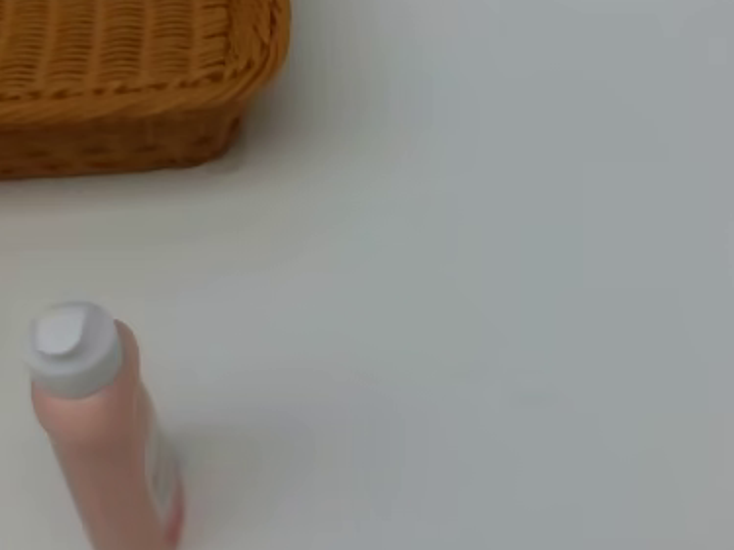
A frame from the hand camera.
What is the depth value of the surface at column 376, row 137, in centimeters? about 56.8 cm
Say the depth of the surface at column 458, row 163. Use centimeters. about 55.5 cm
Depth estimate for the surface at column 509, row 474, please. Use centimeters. about 44.1 cm
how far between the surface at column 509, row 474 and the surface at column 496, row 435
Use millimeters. about 18 mm
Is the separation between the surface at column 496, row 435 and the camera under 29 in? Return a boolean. true
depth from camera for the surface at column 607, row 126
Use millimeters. about 570 mm
